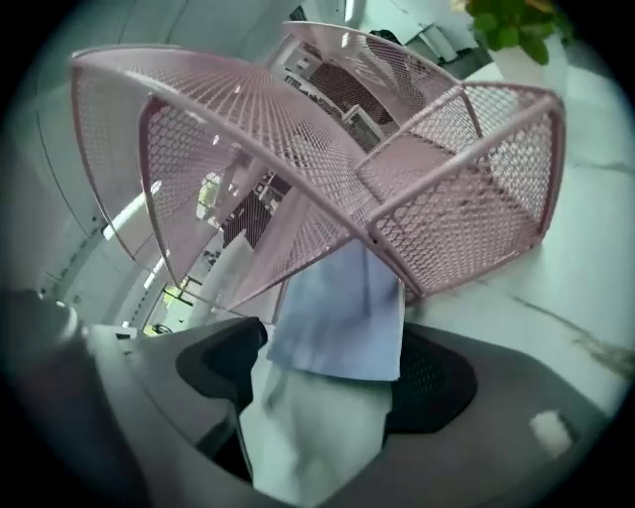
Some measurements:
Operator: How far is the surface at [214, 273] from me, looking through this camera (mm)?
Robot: 362 mm
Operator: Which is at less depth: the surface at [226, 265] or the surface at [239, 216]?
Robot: The surface at [226, 265]
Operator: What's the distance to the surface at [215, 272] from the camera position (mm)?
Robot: 366 mm
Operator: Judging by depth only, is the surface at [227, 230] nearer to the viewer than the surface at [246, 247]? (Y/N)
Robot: N
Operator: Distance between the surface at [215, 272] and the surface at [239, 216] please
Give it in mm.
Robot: 926 mm
